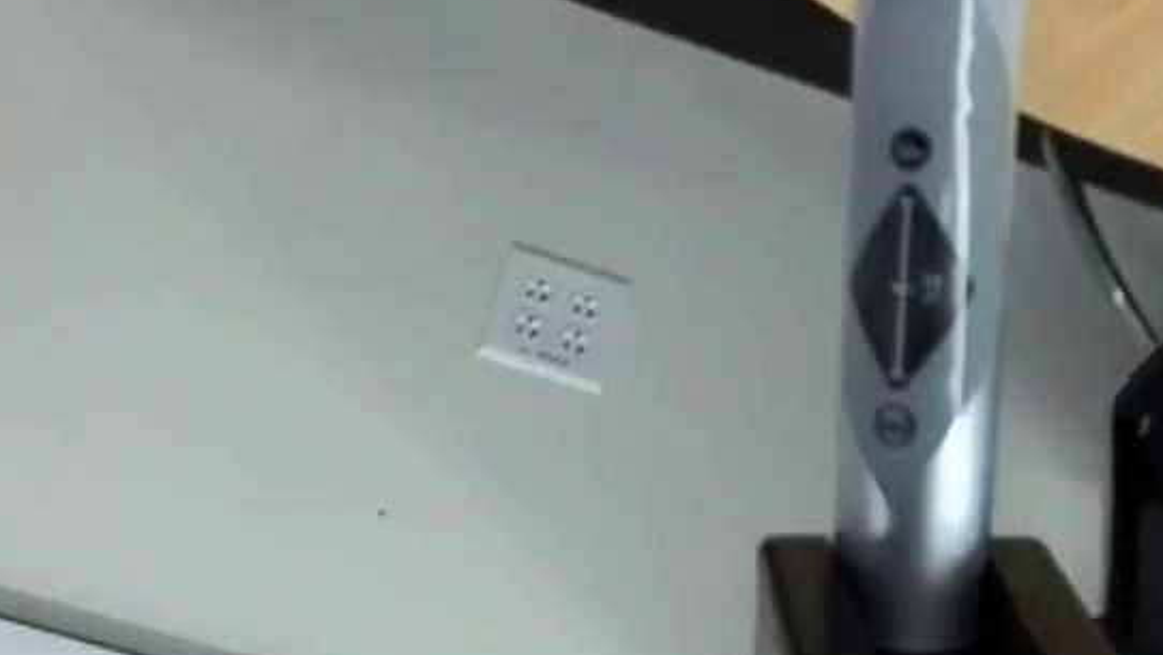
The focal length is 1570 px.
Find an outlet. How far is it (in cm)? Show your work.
Position in the image: (554, 321)
Edge pixels: (494, 301), (619, 339)
Apparent size = √((619 − 494)² + (339 − 301)²) = 131 px
Actual size ≈ 11.6 cm
Distance from the camera = focal length × actual size ÷ apparent size = 1570 × 11.6 ÷ 131 = 139.0 cm
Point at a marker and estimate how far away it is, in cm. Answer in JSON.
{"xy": [936, 209], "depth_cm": 14.6}
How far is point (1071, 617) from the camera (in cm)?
14.8
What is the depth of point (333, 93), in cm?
139.3
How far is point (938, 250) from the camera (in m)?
0.147
